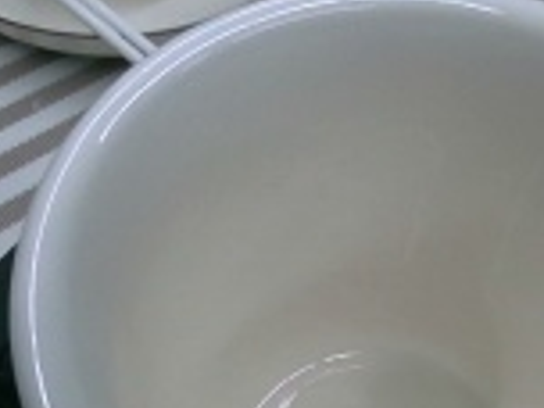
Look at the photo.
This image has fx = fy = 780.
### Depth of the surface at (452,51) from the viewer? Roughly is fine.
0.10 meters.

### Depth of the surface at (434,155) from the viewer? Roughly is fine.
0.10 meters.

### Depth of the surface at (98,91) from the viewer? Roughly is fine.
0.34 meters.

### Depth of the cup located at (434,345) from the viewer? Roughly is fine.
0.12 meters.

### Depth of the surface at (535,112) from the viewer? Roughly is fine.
0.10 meters.

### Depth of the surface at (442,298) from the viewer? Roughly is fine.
0.12 meters.

